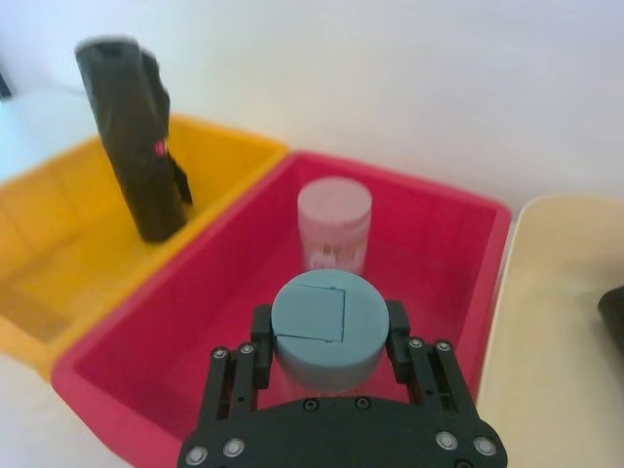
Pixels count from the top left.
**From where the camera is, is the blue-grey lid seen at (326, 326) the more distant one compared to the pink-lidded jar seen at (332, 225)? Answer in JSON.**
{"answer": false}

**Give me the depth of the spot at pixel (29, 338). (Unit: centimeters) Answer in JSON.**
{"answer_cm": 19.6}

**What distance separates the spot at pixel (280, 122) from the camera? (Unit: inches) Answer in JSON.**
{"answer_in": 17.8}

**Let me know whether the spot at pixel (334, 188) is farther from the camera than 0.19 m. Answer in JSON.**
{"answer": true}

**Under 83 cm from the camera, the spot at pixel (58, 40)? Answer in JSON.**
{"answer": true}

